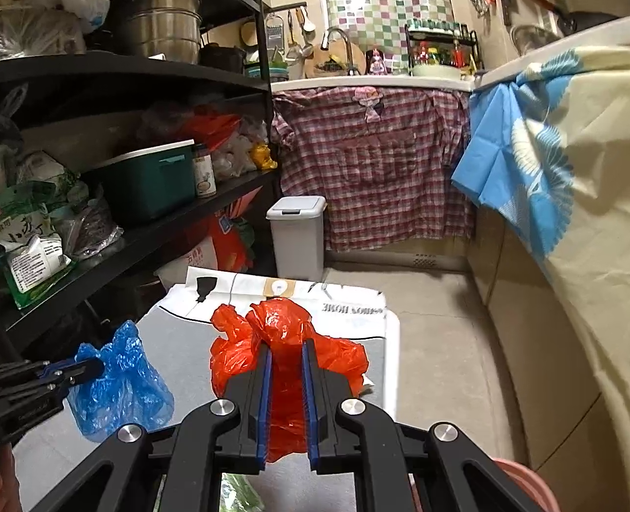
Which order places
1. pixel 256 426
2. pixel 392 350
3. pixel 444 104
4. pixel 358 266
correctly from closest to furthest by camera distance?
pixel 256 426 → pixel 392 350 → pixel 444 104 → pixel 358 266

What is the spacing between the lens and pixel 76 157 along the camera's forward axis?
65.2 cm

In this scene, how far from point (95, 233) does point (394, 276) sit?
43.95 inches

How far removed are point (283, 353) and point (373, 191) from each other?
112.1 centimetres

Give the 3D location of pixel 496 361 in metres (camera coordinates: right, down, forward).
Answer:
(0.567, 0.308, 0.767)

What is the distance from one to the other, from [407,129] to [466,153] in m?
0.340

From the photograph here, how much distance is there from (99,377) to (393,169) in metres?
1.136

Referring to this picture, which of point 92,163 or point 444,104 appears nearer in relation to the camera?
point 92,163

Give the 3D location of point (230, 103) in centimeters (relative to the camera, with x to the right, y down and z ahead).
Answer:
(-34.2, -65.0, 112.7)

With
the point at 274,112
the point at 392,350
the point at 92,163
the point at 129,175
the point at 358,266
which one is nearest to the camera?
the point at 392,350

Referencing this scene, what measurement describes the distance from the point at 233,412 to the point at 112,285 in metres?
0.716

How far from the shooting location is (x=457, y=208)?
1113 mm

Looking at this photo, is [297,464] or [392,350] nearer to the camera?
[297,464]

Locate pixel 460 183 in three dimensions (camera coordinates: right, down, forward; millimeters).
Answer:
(424, -215, 788)

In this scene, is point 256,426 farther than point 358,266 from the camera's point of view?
No

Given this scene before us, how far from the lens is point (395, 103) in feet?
3.333

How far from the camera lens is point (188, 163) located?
0.691 metres

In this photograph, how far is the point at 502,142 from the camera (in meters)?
0.641

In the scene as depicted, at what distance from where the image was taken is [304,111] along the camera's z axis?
1.098 m

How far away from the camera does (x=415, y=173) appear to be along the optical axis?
110.2 cm

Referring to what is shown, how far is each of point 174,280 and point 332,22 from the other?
1650 millimetres

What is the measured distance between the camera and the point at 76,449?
235 millimetres

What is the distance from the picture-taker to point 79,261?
42.1 centimetres
